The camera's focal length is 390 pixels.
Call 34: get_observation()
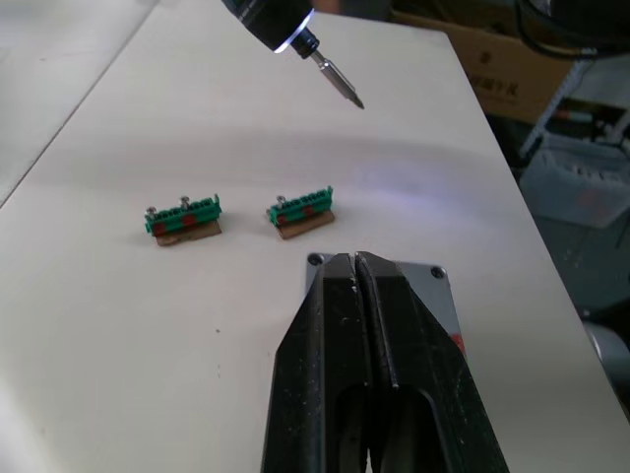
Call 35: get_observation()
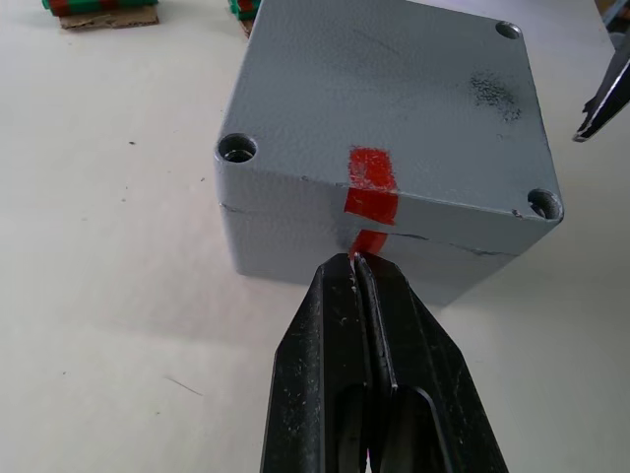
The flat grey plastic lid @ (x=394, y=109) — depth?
3.5 in
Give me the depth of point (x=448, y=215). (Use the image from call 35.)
3.3 in
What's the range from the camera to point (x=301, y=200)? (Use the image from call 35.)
3.4 in
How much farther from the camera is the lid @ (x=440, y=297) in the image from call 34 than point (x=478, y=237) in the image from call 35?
3.8 in
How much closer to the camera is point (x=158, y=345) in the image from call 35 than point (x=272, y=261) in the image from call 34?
5.6 in
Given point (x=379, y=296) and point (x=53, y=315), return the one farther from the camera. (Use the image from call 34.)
Point (x=53, y=315)
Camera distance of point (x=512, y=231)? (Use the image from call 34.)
11.9 in
